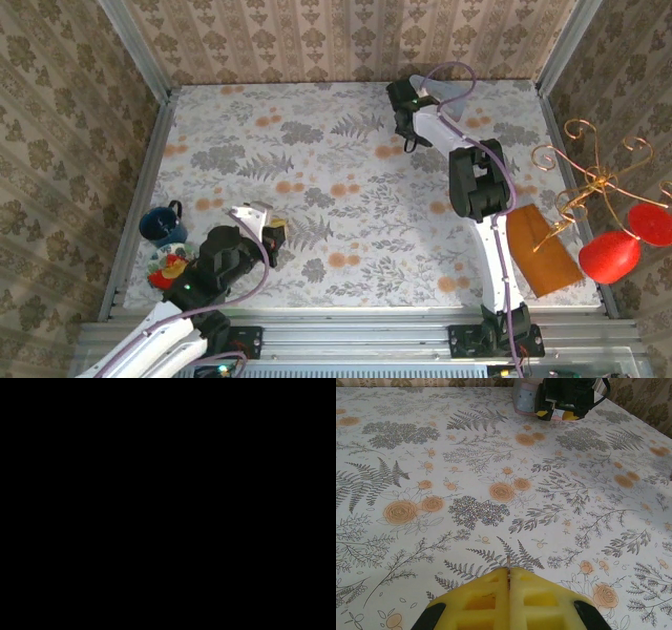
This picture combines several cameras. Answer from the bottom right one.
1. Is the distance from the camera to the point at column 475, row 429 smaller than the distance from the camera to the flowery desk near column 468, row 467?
No.
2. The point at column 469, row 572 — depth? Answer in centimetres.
The camera is 23.2 cm from the point at column 469, row 572.
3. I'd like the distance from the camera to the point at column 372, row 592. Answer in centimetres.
Somewhere near 20.0 cm.
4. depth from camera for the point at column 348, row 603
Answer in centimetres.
I'd say 19.1 cm.
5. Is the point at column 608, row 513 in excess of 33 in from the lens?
No.
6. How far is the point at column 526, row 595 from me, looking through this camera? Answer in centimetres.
About 7.2 cm.
